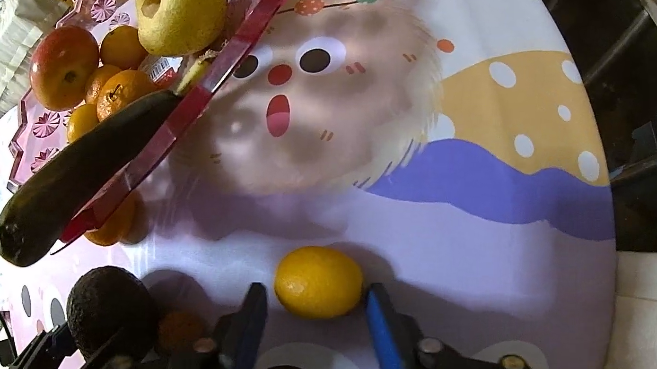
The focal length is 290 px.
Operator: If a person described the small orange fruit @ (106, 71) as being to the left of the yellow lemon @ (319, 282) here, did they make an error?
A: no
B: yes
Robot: A
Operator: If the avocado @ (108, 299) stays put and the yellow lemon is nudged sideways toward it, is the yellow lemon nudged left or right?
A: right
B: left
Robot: B
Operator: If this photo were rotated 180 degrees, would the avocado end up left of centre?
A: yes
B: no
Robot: B
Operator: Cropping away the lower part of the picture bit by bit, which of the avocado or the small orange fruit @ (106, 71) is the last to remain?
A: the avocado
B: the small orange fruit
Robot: B
